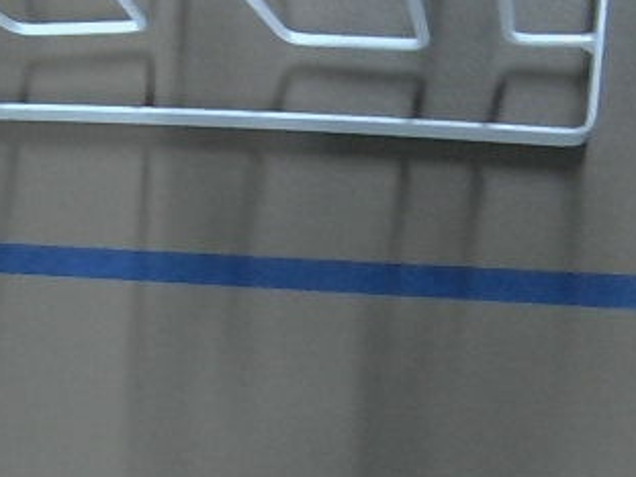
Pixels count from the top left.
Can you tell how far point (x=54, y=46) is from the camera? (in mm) The depth is 314 mm.
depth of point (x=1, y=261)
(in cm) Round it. 31 cm, roughly.
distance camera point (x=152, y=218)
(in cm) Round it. Close to 30 cm.
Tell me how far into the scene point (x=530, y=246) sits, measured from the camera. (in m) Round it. It's roughly 0.29 m from the lens.
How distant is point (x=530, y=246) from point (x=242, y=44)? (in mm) Somewhere around 110 mm.
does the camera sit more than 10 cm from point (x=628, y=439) yes
